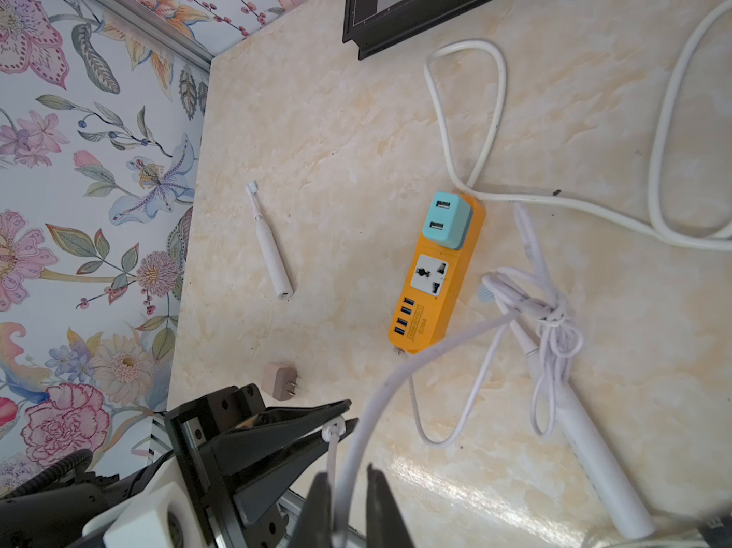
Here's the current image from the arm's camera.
> From this photo, how wide is the teal adapter? (Unit: centimeters) Tell me briefly.
About 3.8 cm, judging by the image.
> Where along the depth axis is the white electric toothbrush at (x=272, y=255), counting from the camera? (Unit: centimeters) Tell me briefly.
I'd say 52.7 cm.
